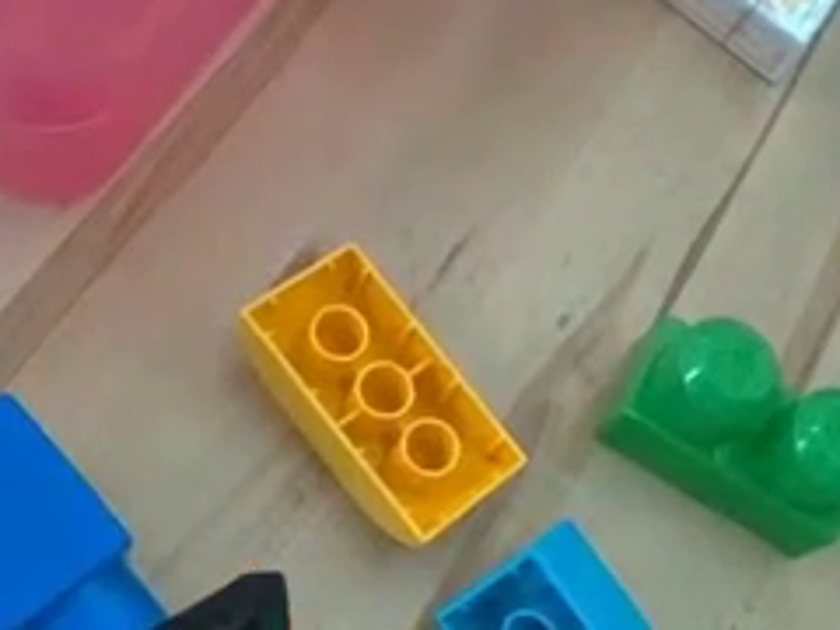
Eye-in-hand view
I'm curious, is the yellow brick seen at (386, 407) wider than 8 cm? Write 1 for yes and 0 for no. 0
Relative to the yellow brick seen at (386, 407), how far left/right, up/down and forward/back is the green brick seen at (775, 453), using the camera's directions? 9.0 cm right, 1.1 cm down, 1.2 cm forward.
